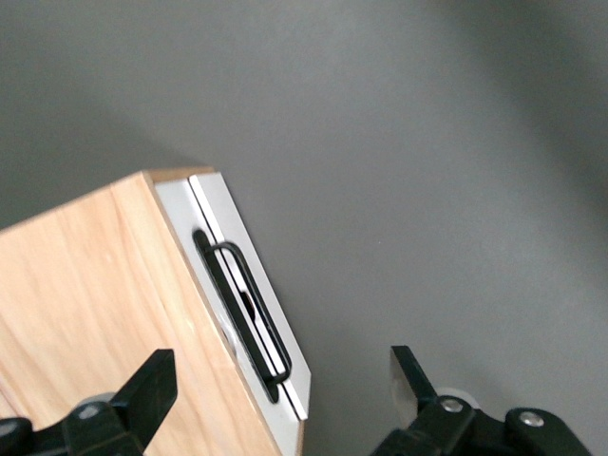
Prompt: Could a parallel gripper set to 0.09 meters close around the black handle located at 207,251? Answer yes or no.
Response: yes

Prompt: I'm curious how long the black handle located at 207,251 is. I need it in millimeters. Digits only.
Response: 167

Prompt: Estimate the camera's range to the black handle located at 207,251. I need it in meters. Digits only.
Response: 0.368

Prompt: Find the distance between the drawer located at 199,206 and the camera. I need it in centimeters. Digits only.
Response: 41.5

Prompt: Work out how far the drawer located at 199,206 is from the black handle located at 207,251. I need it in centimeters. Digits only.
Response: 7.1

